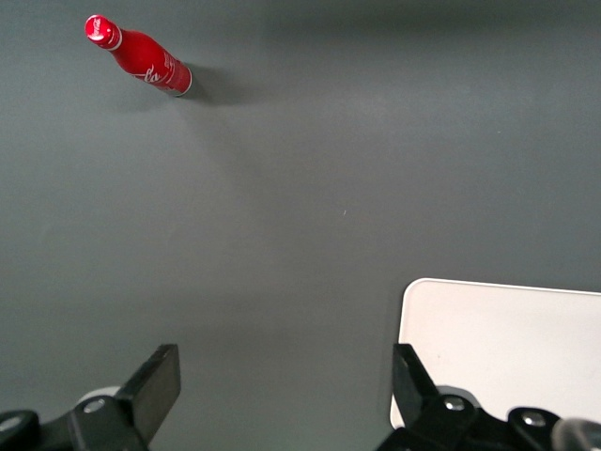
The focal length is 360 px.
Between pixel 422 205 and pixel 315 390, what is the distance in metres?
0.34

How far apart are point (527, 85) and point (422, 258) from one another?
0.963 feet

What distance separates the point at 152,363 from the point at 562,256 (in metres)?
0.61

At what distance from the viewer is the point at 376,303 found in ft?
1.84

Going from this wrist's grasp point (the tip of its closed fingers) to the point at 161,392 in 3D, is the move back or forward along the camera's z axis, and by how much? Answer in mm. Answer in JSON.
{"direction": "back", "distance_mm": 30}

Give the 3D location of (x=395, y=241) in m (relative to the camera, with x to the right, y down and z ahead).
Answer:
(0.138, 0.024, 0.551)

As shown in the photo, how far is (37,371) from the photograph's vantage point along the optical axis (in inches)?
23.64

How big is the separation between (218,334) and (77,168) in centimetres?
34.2

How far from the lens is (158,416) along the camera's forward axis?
123 millimetres

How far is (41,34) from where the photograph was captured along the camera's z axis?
0.54 meters

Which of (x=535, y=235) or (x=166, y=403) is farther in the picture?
(x=535, y=235)

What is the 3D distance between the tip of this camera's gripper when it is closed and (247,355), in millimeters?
460

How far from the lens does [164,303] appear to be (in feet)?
1.90

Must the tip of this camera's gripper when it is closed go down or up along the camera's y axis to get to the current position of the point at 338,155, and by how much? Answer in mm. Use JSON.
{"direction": "up", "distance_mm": 159}

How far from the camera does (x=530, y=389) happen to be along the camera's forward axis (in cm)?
56.7

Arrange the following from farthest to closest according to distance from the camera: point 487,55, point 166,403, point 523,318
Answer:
point 523,318 → point 487,55 → point 166,403

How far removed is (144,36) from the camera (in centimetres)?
42.5

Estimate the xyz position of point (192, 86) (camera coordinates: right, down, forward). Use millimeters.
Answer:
(-168, -209, 541)

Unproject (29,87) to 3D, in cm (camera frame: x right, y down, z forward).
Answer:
(-42.4, -21.3, 55.3)

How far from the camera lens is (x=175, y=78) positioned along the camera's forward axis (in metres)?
0.49

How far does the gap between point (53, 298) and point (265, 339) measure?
1.161 feet

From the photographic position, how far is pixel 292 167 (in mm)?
546

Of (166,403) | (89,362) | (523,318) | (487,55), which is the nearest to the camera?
(166,403)

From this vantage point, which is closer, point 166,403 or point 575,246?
point 166,403

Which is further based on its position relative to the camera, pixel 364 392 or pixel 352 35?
pixel 364 392

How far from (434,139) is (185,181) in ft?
1.25

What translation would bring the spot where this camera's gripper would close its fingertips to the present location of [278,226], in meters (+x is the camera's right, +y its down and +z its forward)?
(-0.031, -0.052, 0.402)
